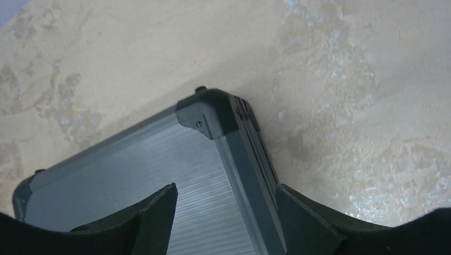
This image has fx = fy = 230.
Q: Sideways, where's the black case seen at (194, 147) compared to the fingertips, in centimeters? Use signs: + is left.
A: 2.9
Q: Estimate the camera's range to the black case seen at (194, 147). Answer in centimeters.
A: 21.4
